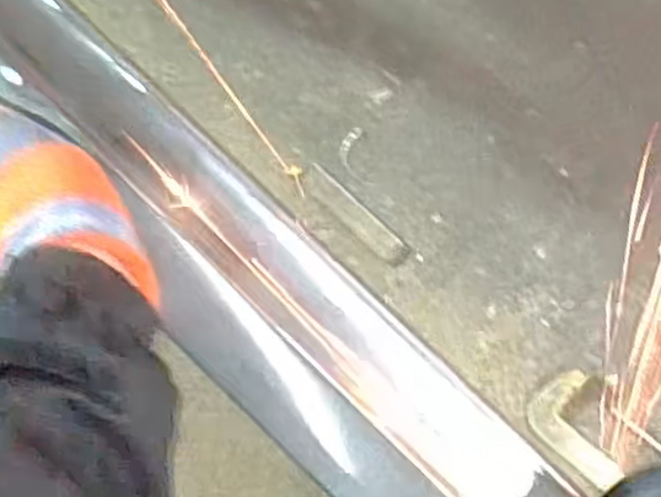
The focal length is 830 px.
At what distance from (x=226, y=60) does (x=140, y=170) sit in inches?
32.94

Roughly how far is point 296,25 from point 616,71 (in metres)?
0.46

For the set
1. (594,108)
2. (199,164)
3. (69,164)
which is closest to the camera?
(69,164)

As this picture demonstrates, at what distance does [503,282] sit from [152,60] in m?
0.60

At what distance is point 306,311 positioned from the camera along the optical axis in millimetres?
418

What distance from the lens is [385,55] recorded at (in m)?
1.21

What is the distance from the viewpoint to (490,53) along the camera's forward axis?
1204 mm

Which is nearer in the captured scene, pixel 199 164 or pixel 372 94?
pixel 199 164

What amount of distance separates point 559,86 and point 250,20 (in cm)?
45.9

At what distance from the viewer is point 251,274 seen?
415 mm

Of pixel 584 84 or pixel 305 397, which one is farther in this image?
pixel 584 84

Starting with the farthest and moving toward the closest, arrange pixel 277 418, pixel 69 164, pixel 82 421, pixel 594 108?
pixel 594 108, pixel 277 418, pixel 69 164, pixel 82 421

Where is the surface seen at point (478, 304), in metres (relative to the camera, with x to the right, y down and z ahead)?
(0.209, 0.079, 1.179)

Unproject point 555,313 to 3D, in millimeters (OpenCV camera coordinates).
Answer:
(314, 90, 1164)

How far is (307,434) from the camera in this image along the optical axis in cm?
38.4

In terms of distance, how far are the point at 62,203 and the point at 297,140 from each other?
88.0cm

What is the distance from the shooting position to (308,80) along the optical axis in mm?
1225

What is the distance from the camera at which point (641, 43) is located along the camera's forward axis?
1170 mm

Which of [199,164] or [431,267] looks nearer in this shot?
[199,164]

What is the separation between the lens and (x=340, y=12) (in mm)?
1211

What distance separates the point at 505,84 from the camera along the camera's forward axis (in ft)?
3.94

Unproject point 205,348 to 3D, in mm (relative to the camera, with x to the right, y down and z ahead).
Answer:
(-58, 46, 386)

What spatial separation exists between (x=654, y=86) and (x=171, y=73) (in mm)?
690
